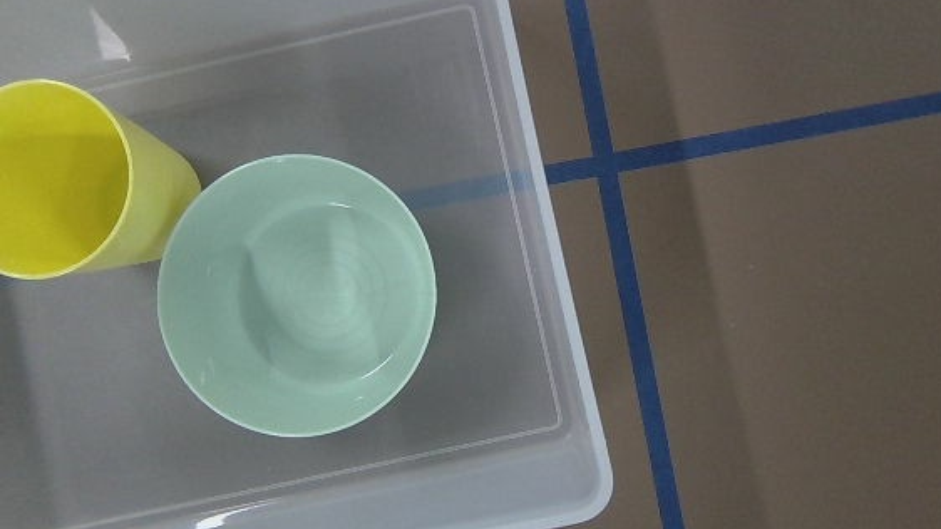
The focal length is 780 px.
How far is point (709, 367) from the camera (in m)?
0.367
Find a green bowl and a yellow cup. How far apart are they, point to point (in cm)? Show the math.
Green bowl: at (295, 300), depth ≈ 37.2 cm
Yellow cup: at (94, 195), depth ≈ 36.5 cm
Offset in the image plane ≈ 10.5 cm
Depth offset = 37.2 − 36.5 = 0.7 cm
Distance = √(offset in the image plane² + depth offset²) = √(10.5² + 0.7²) = 10.5 cm
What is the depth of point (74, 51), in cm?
35.7
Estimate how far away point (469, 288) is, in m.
0.371
